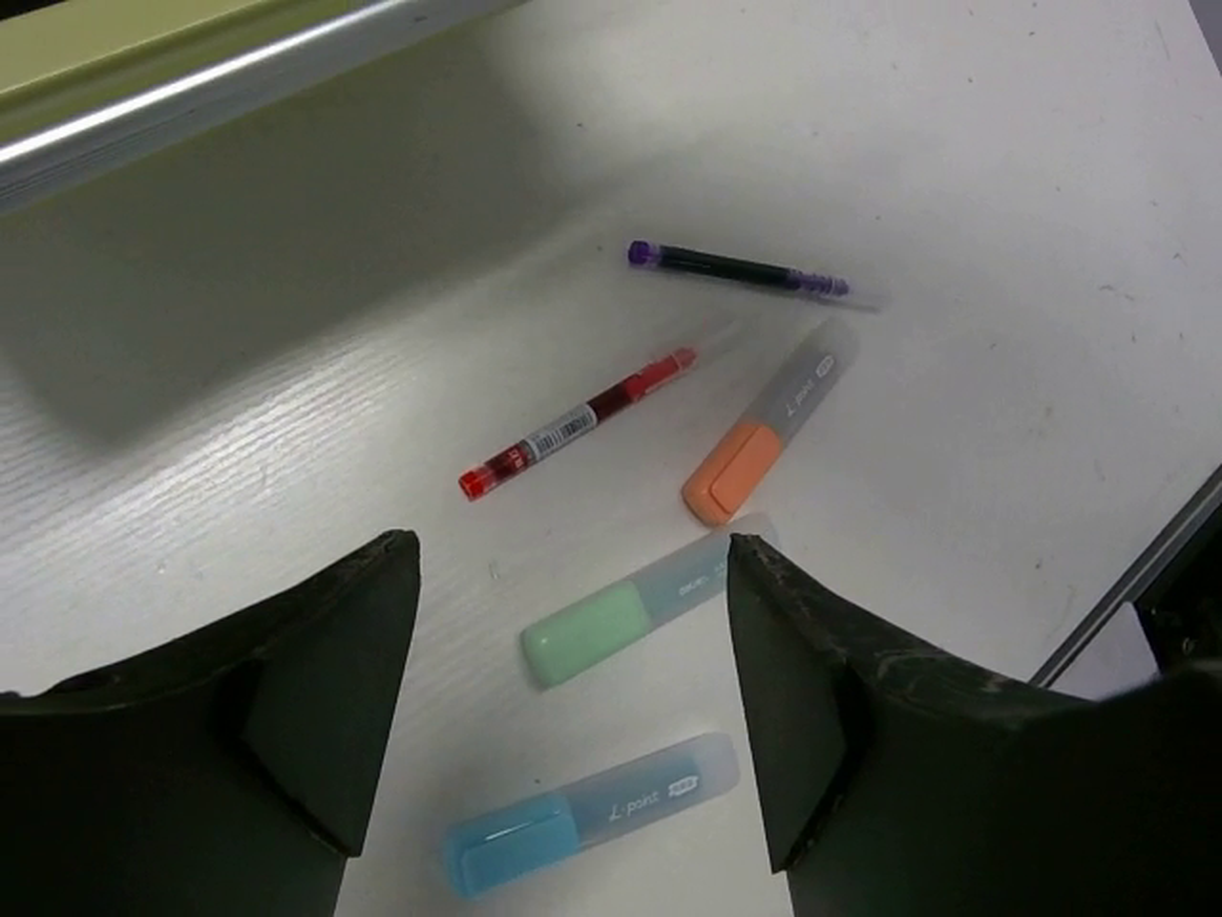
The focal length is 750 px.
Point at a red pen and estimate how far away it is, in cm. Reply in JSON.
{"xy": [680, 362], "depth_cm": 31.4}
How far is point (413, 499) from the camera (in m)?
0.269
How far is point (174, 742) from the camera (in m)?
0.066
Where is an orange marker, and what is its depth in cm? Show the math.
Position in the image: (736, 467)
Edges: (751, 404), (791, 436)
Apparent size = √((791 − 751)² + (436 − 404)²) = 51 px
True size ≈ 2.2 cm
Depth = focal length × true size ÷ apparent size = 750 × 2.2 ÷ 51 = 32.4 cm
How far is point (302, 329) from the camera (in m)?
0.260
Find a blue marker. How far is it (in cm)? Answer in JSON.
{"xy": [537, 831], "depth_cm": 25.8}
